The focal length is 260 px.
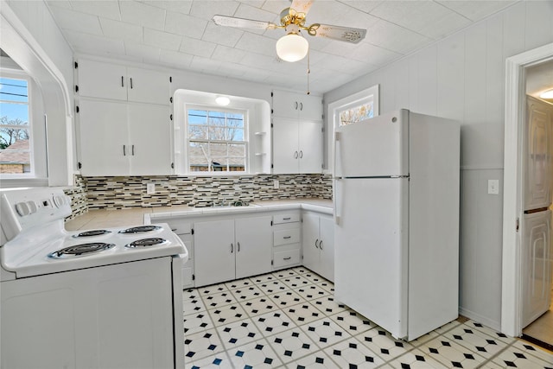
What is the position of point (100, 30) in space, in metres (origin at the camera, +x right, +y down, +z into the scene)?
(-1.43, -1.25, 2.10)

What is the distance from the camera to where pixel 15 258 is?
1.04 metres

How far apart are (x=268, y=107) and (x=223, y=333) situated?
2.64 m

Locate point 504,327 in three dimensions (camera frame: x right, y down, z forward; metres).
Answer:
(1.69, 1.06, 1.92)

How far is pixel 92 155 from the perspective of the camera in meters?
2.55

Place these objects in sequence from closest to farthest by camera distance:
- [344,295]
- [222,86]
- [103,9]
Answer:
[103,9] < [344,295] < [222,86]

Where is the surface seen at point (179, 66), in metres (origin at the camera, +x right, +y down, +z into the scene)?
(-1.05, -1.28, 2.80)

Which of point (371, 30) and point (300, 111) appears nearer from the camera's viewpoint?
point (371, 30)

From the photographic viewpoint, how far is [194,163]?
3.34 meters

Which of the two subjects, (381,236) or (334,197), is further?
(334,197)

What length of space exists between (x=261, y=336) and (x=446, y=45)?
2.86 metres

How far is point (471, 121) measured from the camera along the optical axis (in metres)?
2.12

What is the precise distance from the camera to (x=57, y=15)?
74.7 inches

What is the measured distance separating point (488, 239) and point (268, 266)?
7.03 ft

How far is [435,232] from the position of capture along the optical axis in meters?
1.96

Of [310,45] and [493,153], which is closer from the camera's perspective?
[493,153]

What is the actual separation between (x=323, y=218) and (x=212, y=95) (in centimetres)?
202

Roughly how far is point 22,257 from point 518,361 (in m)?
2.78

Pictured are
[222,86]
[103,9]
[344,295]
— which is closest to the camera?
[103,9]

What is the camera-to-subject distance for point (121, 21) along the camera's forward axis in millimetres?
1983

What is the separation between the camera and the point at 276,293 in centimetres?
263

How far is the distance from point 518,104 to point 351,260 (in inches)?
65.4

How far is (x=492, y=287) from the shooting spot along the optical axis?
6.57 ft
